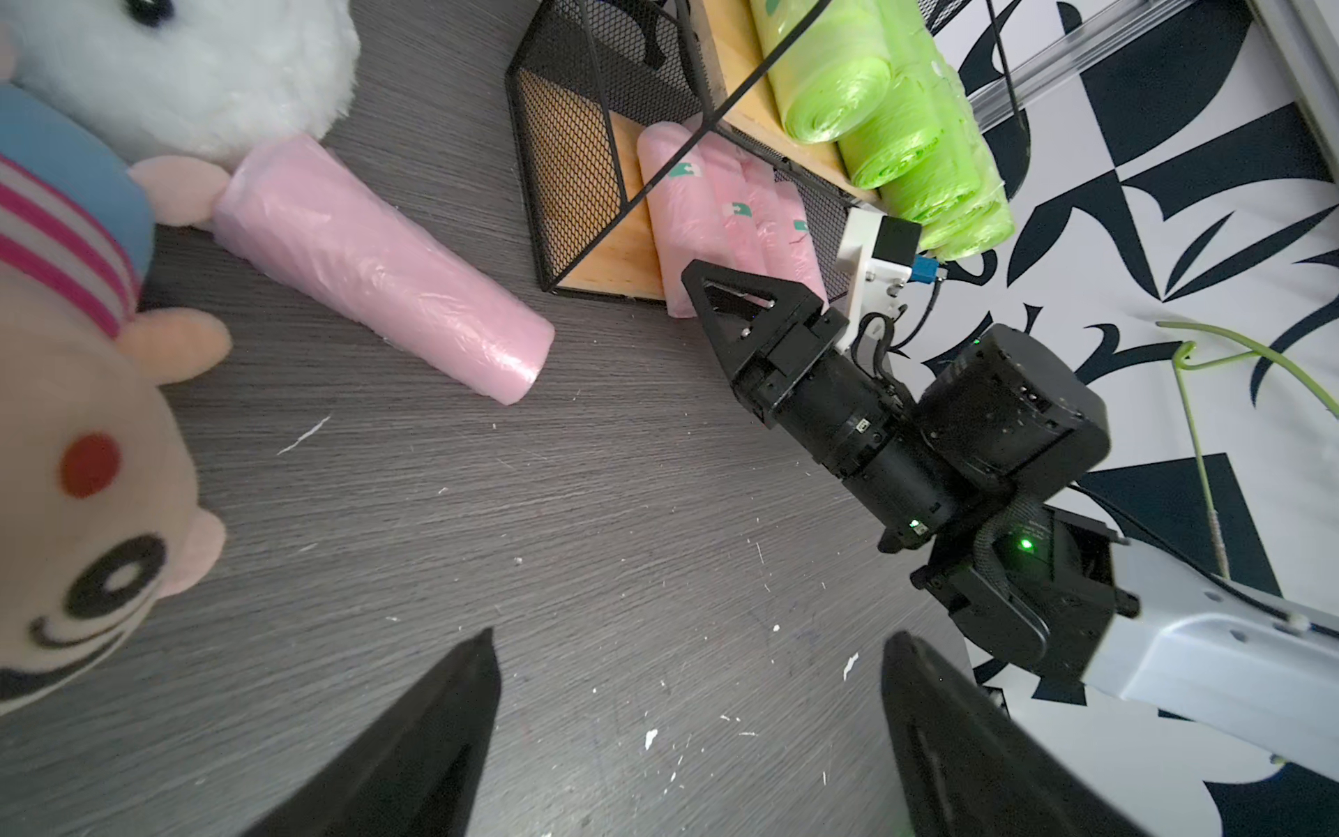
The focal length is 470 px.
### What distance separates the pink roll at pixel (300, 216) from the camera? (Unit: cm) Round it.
18 cm

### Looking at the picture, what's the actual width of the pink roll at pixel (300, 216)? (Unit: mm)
49 mm

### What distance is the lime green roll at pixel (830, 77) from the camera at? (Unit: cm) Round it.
21 cm

